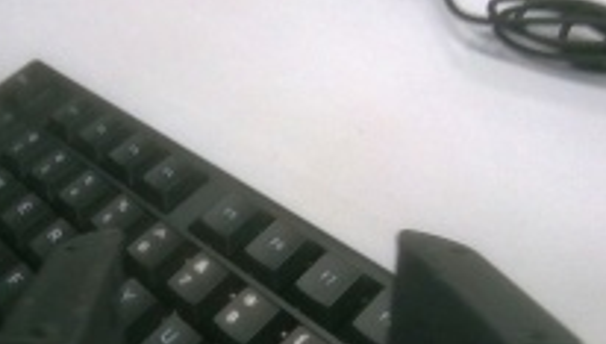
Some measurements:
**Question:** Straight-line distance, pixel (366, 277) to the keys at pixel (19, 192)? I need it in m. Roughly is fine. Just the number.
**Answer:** 0.12

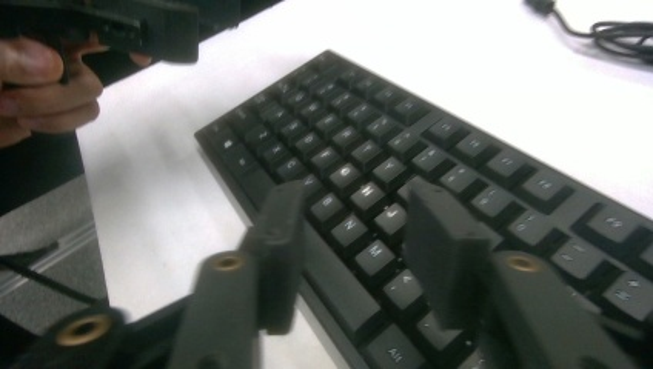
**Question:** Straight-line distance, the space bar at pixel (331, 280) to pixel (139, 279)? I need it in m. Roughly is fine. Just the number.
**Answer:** 0.12

